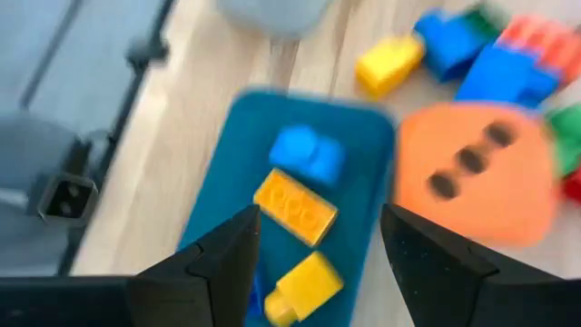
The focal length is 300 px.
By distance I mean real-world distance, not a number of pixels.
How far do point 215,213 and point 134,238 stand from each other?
0.115 meters

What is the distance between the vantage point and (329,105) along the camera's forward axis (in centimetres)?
21.4

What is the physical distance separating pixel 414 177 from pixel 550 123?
127mm

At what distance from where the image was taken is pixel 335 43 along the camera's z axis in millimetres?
304

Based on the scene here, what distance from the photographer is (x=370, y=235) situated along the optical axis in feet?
0.763

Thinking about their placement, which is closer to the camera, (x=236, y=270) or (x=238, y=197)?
(x=236, y=270)

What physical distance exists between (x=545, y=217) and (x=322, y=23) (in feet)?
0.865

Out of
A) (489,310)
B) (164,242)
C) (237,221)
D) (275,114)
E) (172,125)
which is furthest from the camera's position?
(172,125)

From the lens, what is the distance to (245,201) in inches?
10.05

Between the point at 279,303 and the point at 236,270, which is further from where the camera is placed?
the point at 279,303

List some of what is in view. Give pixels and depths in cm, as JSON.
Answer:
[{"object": "blue brick", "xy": [307, 152], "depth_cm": 21.5}, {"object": "orange brick", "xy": [294, 206], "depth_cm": 23.5}, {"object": "orange die", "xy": [472, 177], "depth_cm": 16.1}, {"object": "yellow brick", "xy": [304, 286], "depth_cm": 20.1}]

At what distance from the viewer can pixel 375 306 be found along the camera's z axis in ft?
0.732

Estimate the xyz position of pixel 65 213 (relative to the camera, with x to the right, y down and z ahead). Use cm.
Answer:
(-21.9, 4.7, 28.0)

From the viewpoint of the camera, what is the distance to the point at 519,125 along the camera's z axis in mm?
165

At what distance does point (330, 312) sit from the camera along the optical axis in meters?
0.223

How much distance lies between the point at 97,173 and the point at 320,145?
0.258 m

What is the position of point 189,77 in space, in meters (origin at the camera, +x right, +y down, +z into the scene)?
(-0.119, -0.102, 0.337)

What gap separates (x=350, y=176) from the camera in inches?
9.59
